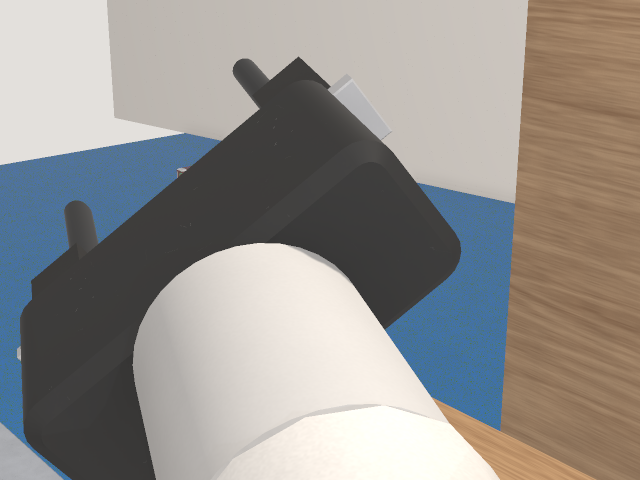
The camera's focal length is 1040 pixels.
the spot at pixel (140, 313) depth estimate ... 0.2 metres
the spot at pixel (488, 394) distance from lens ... 2.3 metres
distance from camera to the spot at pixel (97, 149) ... 4.5 metres
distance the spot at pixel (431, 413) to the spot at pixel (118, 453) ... 0.1 metres
